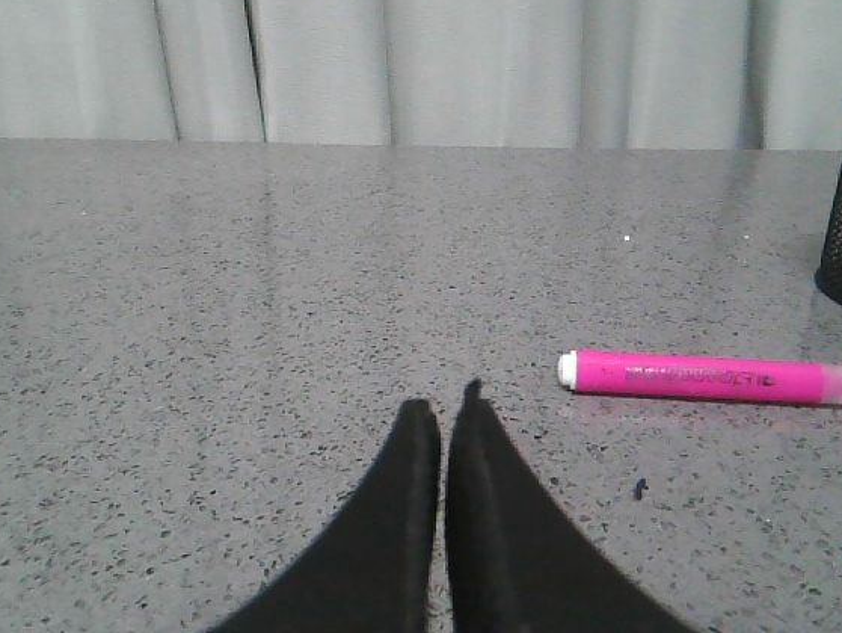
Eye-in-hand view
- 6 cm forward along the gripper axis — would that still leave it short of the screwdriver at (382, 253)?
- I can't spot any screwdriver.
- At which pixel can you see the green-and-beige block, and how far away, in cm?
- I don't see a green-and-beige block.
- Suppose you drive the end effector forward by 20 cm. Would you still come up short of the pen at (740, 381)?
- No.
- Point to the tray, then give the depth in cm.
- I don't see the tray anywhere in the frame.
